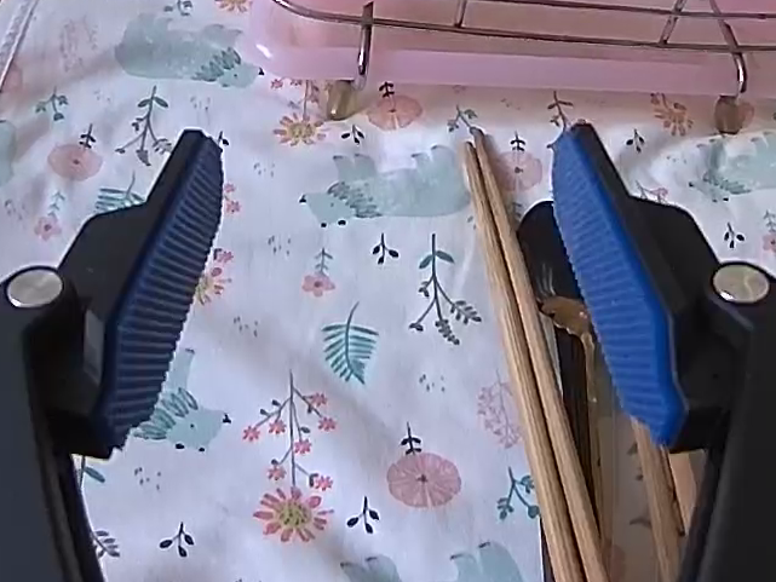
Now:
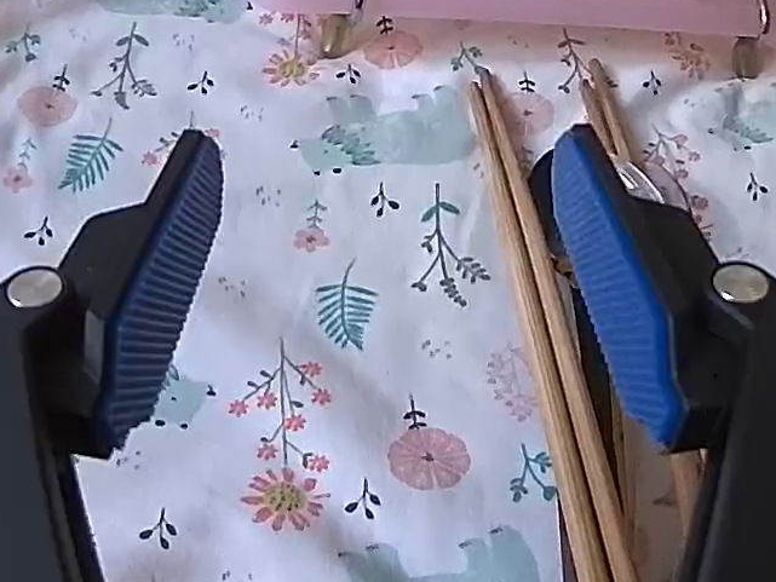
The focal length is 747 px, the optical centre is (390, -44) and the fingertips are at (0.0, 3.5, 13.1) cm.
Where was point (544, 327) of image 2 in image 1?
[528, 364]
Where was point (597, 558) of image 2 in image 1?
[575, 572]
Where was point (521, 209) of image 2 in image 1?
[510, 258]
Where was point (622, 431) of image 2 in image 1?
[601, 455]
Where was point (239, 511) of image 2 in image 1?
[250, 526]
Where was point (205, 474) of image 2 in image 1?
[219, 495]
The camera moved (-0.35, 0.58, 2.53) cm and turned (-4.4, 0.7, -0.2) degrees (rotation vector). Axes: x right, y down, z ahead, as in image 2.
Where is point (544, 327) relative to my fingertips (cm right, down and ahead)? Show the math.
Match in image 1: (528, 364)
Lens distortion: too large to triangulate
Depth ≈ 19.7 cm
Right of the camera ≈ 4.5 cm
Down from the camera ≈ 10.9 cm
Offset = (right, down, depth) − fingertips = (4.5, 10.9, 19.7) − (0.0, 3.5, 13.1) = (4.5, 7.4, 6.6) cm
If I closed now, would that point be between the fingertips? no
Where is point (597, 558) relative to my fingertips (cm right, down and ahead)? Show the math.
Match in image 1: (575, 572)
Lens distortion: too large to triangulate
Depth ≈ 12.9 cm
Right of the camera ≈ 4.9 cm
Down from the camera ≈ 14.3 cm
Offset = (right, down, depth) − fingertips = (4.9, 14.3, 12.9) − (0.0, 3.5, 13.1) = (4.9, 10.8, -0.2) cm
If I closed now, would that point be between the fingertips? no
